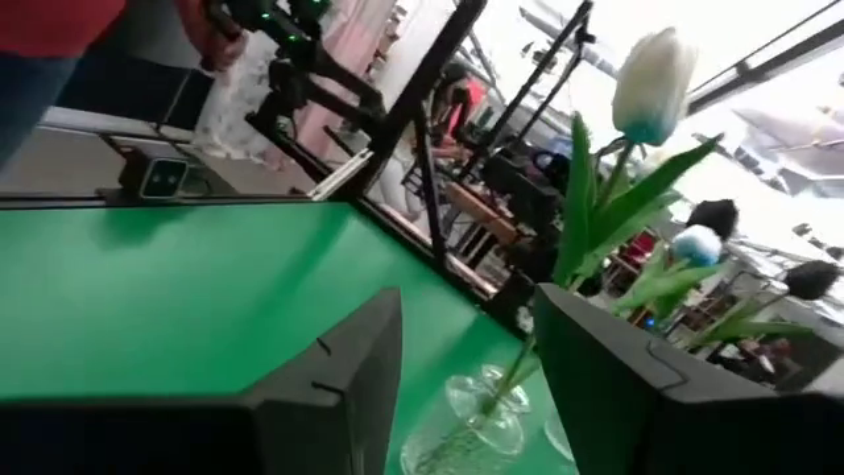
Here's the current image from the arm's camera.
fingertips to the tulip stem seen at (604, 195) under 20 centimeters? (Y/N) Y
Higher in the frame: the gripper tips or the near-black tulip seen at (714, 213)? the near-black tulip seen at (714, 213)
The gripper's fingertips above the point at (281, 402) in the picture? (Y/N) Y
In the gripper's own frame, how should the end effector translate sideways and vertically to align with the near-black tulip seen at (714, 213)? 27.8 centimeters to the right; 7.1 centimeters down
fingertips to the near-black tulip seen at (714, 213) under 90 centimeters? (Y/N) Y
